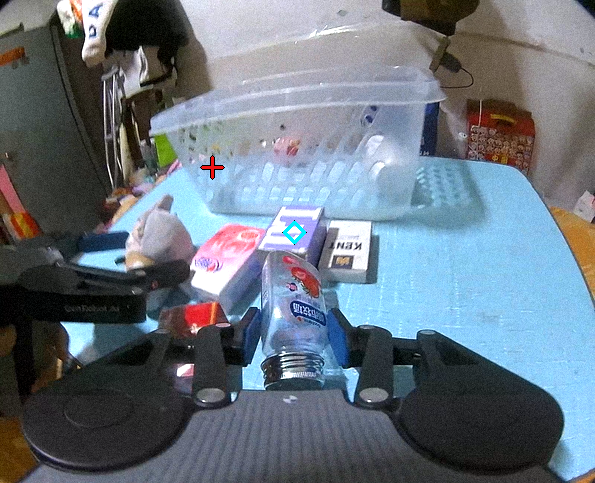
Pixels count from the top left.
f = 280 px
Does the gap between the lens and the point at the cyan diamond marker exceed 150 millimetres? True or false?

true

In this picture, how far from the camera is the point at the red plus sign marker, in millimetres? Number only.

262

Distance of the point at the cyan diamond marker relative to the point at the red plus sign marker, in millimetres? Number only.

128

